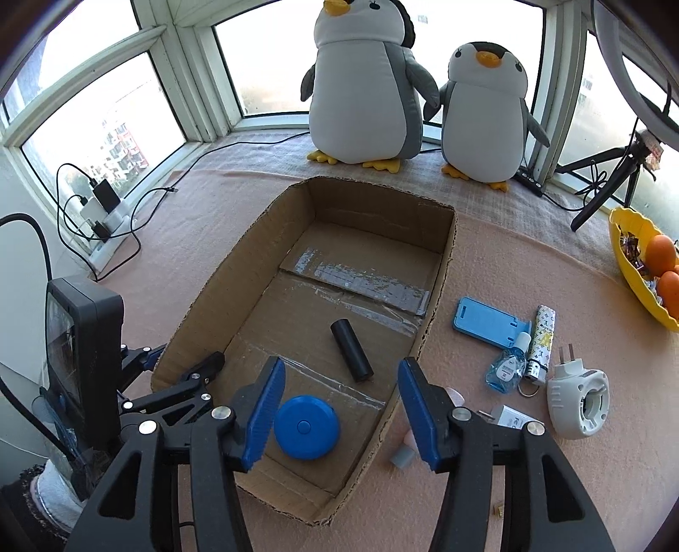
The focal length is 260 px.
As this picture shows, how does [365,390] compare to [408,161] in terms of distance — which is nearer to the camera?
[365,390]

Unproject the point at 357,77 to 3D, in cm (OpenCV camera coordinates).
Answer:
(2.2, -28.0, 25.2)

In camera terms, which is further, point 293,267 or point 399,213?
point 293,267

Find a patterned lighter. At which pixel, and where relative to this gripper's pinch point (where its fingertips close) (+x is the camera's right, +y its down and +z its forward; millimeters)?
[541,340], offset (183, 5, 57)

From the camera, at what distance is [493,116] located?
0.227m

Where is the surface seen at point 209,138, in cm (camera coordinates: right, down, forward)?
(-33.3, -39.6, 51.3)

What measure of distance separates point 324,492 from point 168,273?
320 millimetres

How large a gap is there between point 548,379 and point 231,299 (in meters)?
0.306

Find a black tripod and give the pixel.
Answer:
[611, 187]

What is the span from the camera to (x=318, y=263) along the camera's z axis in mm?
265

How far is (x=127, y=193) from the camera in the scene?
1.365 ft

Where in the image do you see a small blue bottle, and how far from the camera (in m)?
(507, 370), 0.175 m

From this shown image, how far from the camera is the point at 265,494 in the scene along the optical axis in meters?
0.119

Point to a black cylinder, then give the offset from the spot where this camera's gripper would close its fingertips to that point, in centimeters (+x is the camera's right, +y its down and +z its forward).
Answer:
(351, 350), offset (0.7, 0.8, 7.5)

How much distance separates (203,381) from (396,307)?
0.573ft

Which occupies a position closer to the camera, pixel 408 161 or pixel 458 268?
pixel 458 268

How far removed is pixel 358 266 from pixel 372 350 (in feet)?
0.284

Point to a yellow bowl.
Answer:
(628, 263)

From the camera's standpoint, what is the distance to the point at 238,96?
1.535 ft

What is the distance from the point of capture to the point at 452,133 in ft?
0.923

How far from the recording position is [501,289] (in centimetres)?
23.1

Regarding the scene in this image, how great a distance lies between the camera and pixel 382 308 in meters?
0.232

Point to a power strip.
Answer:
(107, 251)
